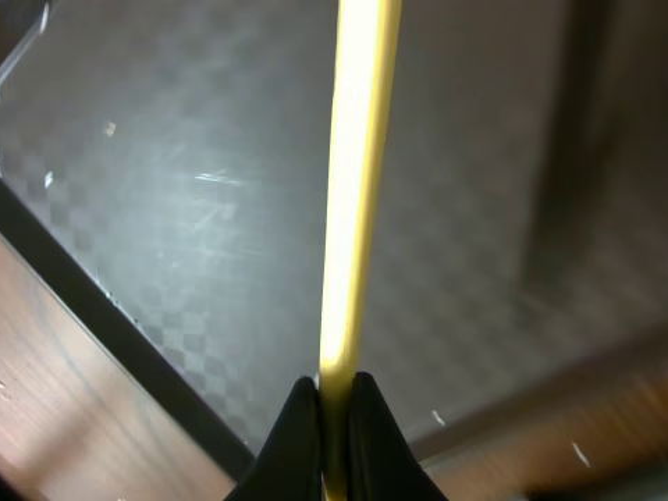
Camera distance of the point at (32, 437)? 0.303 meters
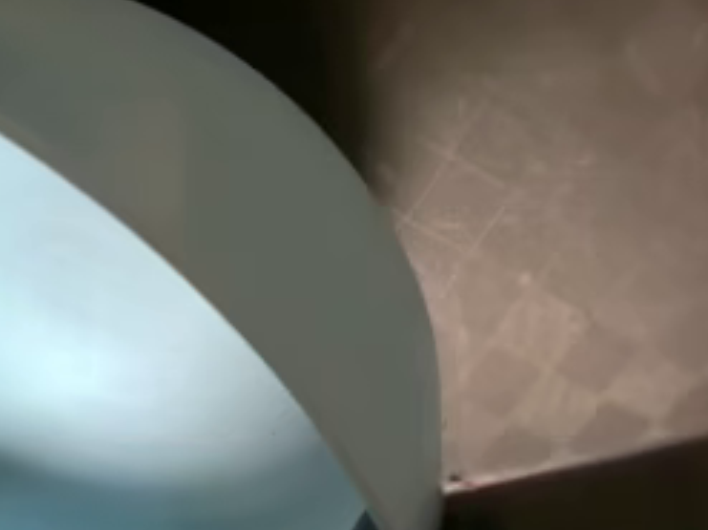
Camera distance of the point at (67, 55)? 0.085 meters
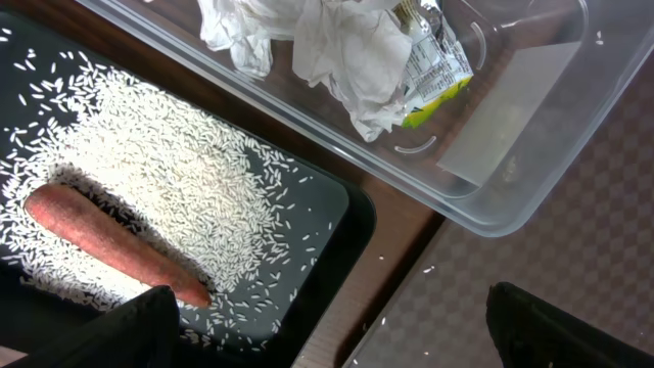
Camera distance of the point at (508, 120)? 0.193 meters
